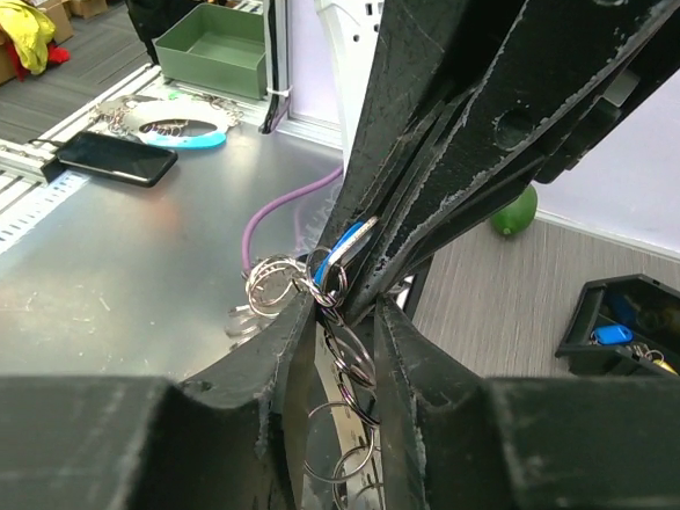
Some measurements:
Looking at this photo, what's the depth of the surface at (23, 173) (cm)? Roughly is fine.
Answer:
That's 63 cm.
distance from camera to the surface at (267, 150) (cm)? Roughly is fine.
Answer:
It's roughly 70 cm from the lens.
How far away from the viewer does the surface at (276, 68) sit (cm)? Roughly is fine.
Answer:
The depth is 69 cm.
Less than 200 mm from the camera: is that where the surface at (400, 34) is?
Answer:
yep
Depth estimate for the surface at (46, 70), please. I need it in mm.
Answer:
2354 mm or so.
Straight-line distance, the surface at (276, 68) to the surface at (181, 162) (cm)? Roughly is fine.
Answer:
The distance is about 20 cm.
